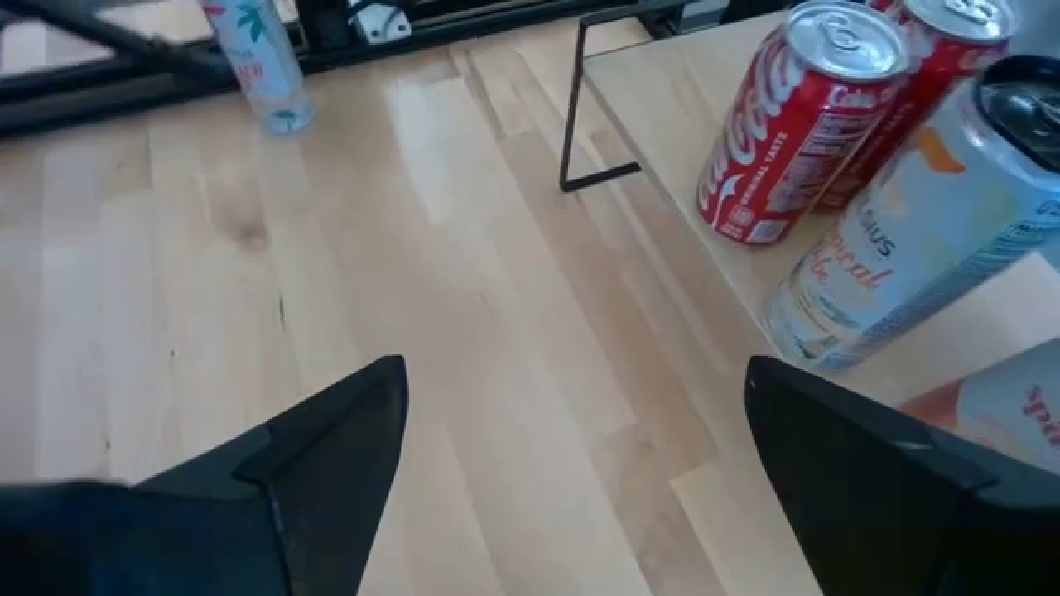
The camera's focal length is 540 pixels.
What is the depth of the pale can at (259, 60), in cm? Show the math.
Physical size: about 5.4 cm
Edge pixels: (235, 71), (291, 47)
Size in pixels = sqrt((291 - 235)^2 + (71 - 47)^2) = 61 px
Distance = focal length * physical size / size in pixels = 540 * 5.4 / 61 = 47.8 cm
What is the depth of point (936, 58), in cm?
24.7
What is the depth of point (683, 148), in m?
0.366
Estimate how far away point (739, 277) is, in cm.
31.7
